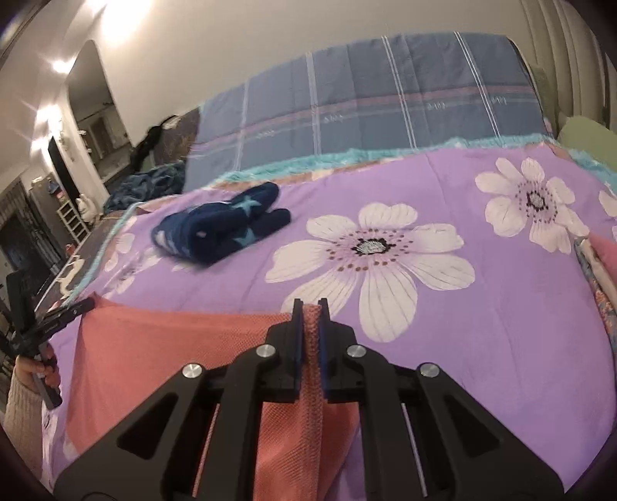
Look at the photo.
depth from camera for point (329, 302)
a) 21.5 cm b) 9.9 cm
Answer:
a) 21.5 cm
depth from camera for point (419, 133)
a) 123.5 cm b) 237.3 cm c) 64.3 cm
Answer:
c) 64.3 cm
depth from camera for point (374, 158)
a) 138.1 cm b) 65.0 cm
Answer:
b) 65.0 cm
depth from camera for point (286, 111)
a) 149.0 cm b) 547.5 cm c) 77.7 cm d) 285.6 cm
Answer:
c) 77.7 cm
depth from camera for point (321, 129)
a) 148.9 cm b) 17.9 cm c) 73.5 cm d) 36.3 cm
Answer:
c) 73.5 cm
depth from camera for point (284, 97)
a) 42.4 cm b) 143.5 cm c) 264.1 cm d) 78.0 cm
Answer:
d) 78.0 cm
